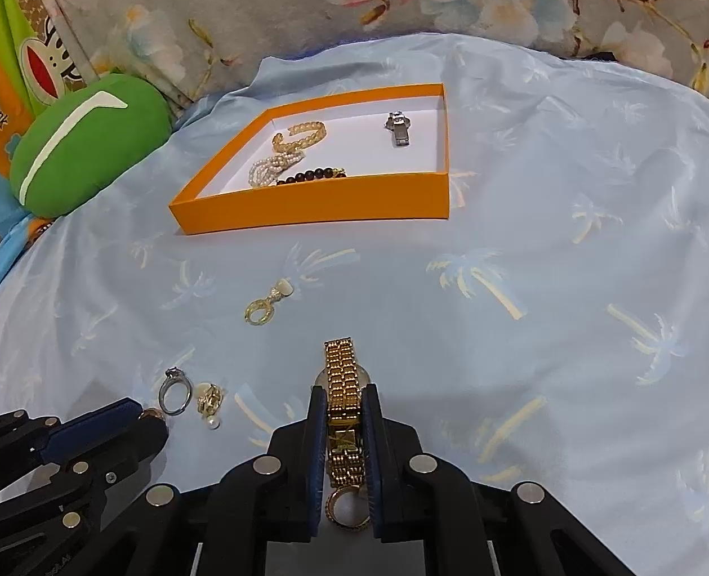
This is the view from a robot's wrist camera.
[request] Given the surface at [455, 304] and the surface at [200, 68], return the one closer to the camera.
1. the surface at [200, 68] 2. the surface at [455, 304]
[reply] 2
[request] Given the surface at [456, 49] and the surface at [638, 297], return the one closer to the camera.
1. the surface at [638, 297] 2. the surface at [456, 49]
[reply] 1
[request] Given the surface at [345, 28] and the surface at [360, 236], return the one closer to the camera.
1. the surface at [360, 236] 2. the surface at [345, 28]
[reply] 1
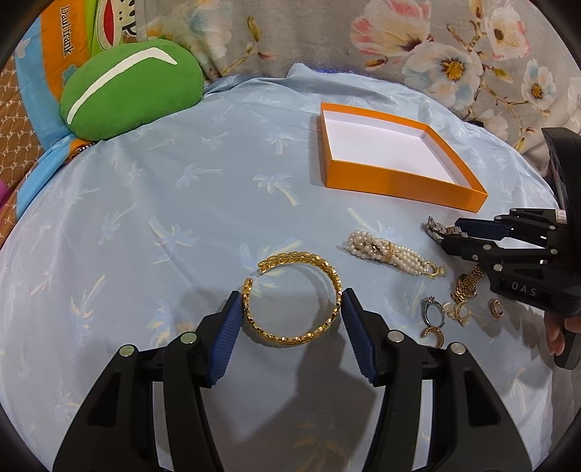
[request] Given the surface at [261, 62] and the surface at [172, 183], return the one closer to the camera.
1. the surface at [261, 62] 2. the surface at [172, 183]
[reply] 2
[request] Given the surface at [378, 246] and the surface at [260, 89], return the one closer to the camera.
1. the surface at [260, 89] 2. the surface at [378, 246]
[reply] 2
